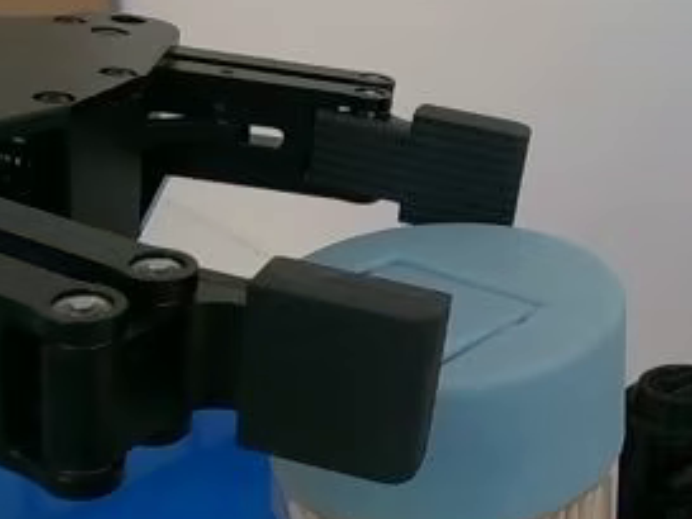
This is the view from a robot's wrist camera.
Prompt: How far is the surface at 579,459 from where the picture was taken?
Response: 113 mm

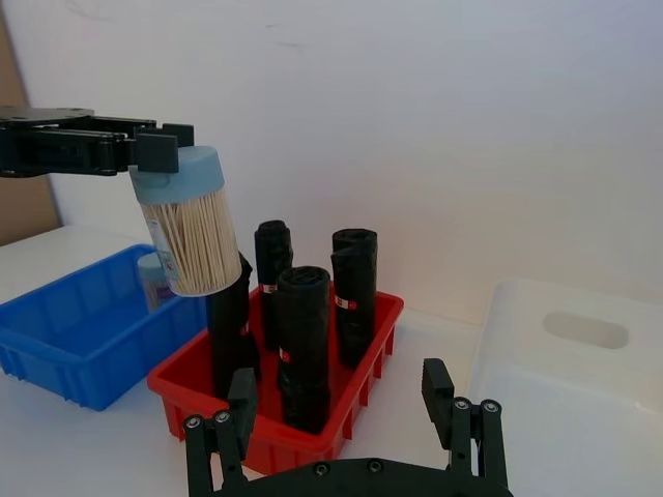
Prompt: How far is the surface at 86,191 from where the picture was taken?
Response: 822 mm

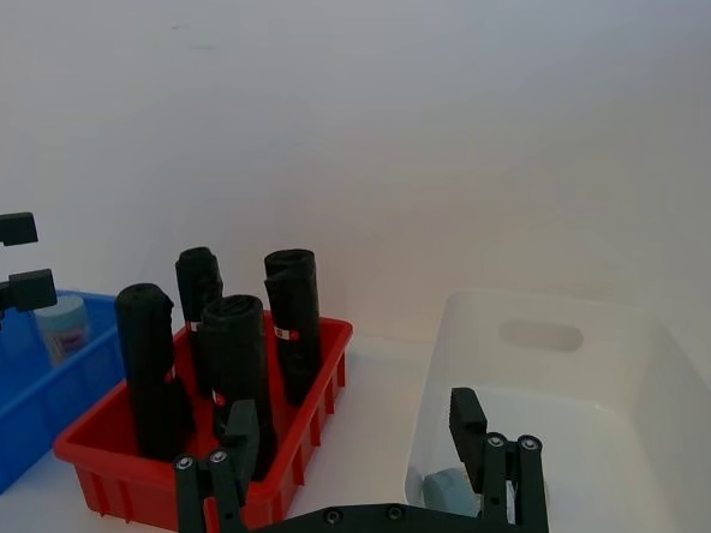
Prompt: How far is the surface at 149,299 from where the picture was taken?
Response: 360 mm

